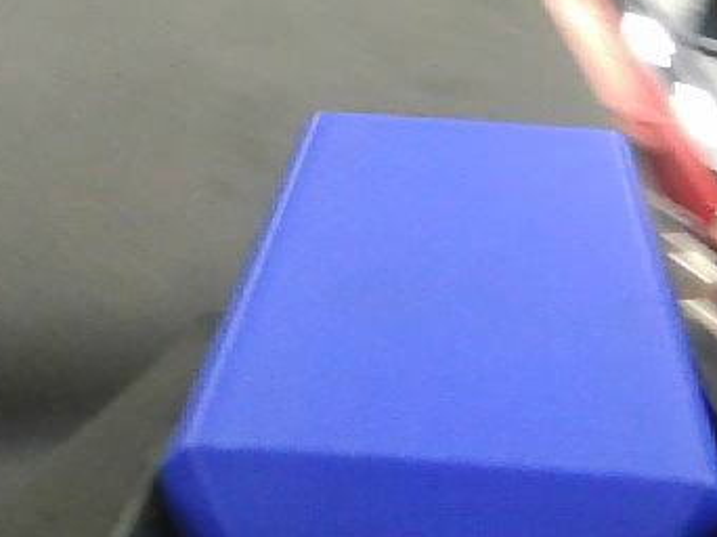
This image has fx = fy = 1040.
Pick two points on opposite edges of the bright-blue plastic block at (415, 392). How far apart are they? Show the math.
True span ≈ 4.4 cm
Opposite edges: (193, 392), (699, 392)
Span in the image = 699 - 193 = 506 px
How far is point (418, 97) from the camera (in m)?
0.617
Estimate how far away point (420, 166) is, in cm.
12.9
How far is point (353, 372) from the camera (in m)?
0.091
